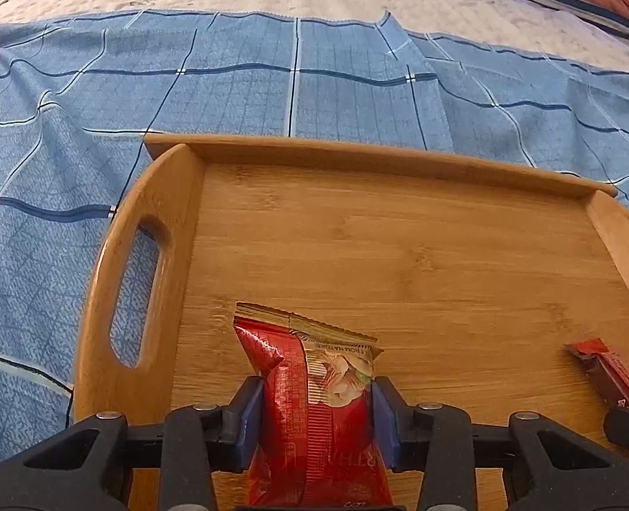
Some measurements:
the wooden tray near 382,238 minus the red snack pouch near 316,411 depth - 12.2 cm.
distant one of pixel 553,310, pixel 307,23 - Pixel 307,23.
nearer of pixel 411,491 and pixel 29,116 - Pixel 411,491.
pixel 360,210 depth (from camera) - 26.8 cm.
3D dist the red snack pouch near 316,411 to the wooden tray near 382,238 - 14.1 cm.
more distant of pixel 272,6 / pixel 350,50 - Pixel 272,6.
